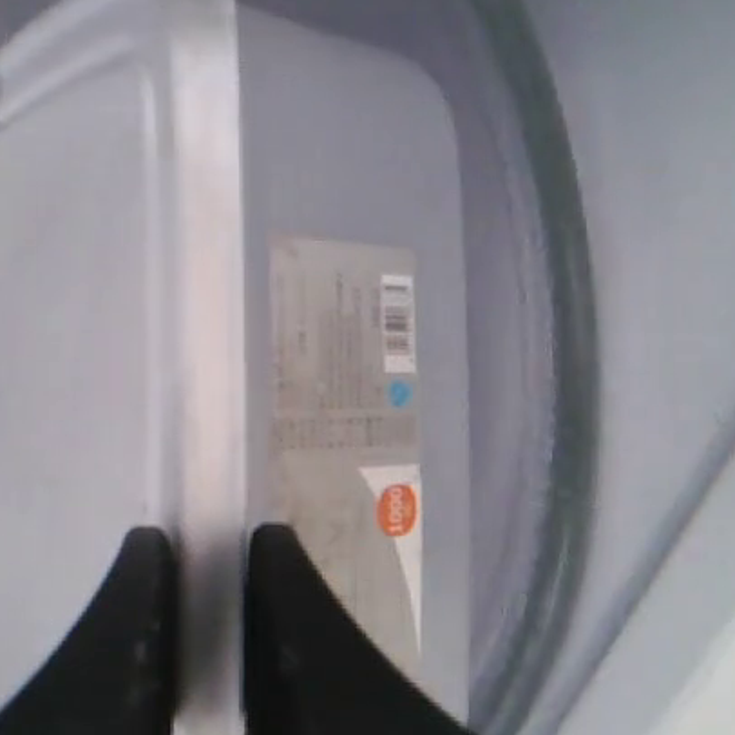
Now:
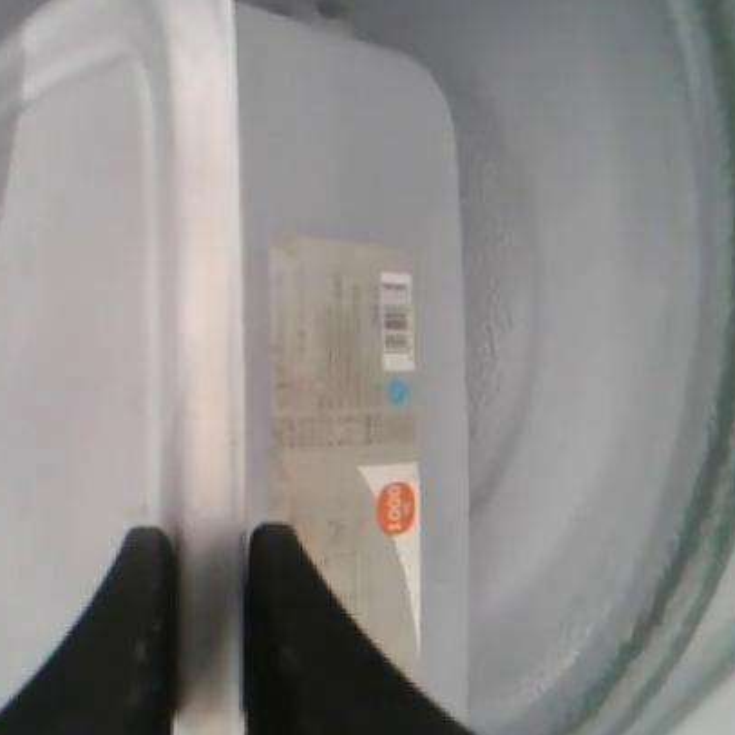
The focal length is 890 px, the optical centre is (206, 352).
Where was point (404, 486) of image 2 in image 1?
moved
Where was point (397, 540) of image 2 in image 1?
moved
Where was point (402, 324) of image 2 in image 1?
moved
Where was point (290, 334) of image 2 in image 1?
moved
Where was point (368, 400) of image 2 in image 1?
moved
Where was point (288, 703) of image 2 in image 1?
on the gripper
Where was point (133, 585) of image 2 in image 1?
on the gripper
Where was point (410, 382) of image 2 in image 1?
moved
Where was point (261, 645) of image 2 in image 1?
on the gripper
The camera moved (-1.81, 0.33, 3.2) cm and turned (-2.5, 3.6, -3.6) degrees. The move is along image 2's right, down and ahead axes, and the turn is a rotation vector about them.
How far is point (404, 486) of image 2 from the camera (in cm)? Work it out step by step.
Match in image 1: it moved, so can't triangulate
Depth ≈ 14.4 cm
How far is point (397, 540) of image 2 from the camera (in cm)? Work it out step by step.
Match in image 1: it moved, so can't triangulate
Depth ≈ 14.2 cm
